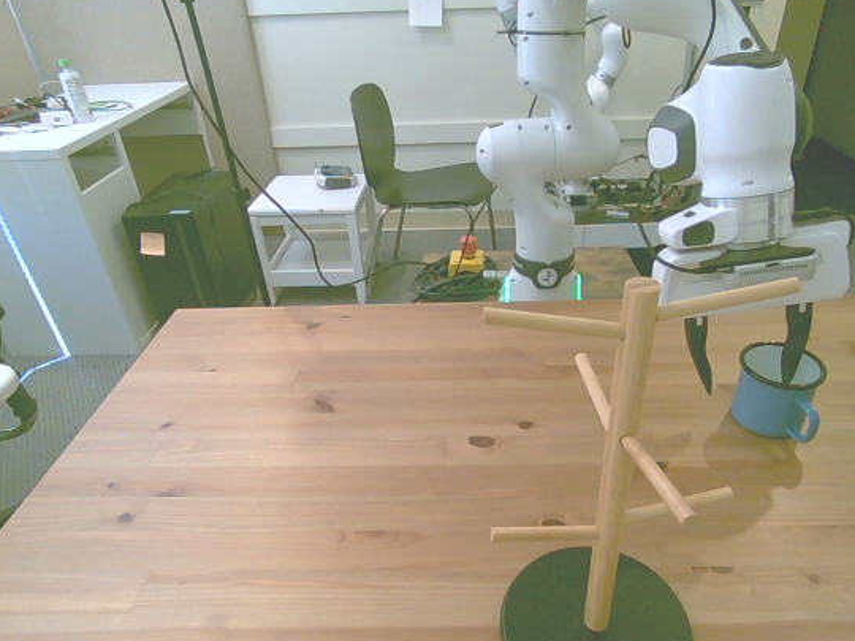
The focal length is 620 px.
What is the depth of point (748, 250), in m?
0.632
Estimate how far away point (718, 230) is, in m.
0.622
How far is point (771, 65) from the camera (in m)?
0.570
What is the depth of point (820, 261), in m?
0.643
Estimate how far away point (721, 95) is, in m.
0.591
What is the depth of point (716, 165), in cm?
61.7
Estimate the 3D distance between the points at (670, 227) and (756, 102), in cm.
13.5
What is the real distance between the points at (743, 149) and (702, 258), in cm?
11.2
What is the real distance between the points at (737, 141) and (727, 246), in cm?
10.6
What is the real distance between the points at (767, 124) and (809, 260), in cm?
15.5
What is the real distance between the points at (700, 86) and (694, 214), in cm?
12.5
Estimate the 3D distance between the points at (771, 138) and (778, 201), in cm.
6.0
